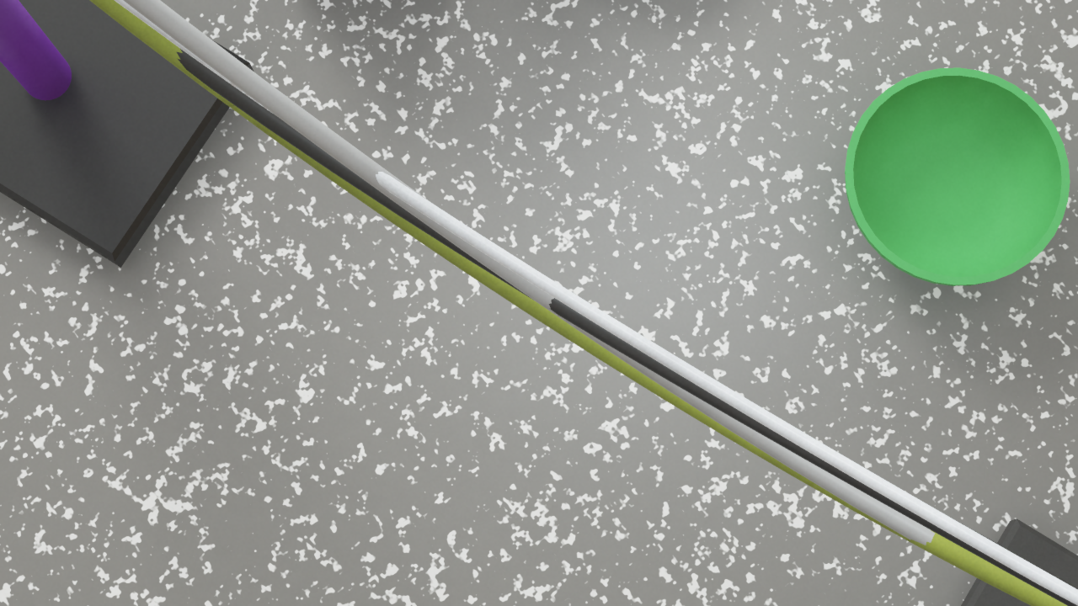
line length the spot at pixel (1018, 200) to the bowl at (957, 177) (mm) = 25
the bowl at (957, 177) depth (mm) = 747
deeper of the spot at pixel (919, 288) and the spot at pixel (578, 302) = spot at pixel (919, 288)
